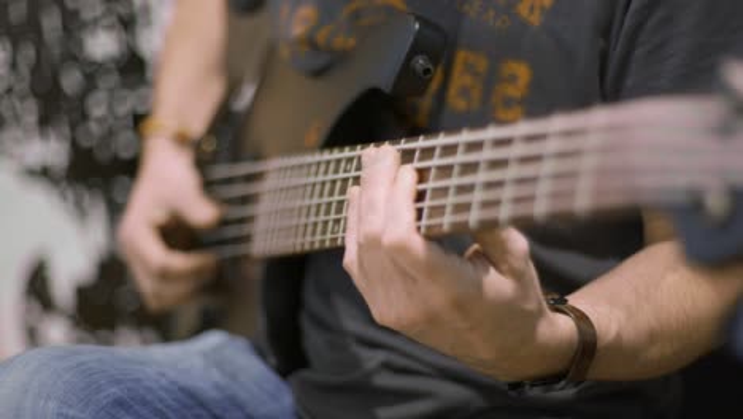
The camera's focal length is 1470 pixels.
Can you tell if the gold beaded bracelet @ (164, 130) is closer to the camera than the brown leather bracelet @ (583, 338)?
No.
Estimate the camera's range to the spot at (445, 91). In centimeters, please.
I'd estimate 115.2 cm.
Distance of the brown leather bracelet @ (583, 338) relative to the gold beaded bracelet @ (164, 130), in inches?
They're about 26.5 in apart.
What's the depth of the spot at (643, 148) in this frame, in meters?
It's roughly 0.824 m from the lens.
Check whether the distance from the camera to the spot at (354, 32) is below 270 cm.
Yes.
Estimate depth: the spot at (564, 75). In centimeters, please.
Approximately 110.0 cm.
